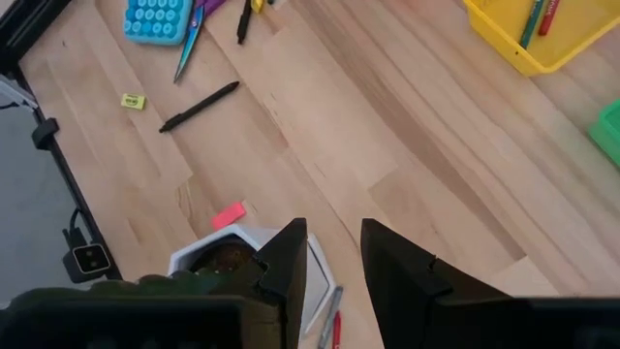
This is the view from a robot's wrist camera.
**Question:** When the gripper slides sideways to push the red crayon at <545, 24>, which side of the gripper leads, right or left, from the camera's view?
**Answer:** right

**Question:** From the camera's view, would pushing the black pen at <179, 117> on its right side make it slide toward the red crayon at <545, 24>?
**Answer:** no

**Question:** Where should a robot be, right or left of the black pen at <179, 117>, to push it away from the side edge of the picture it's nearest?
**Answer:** left

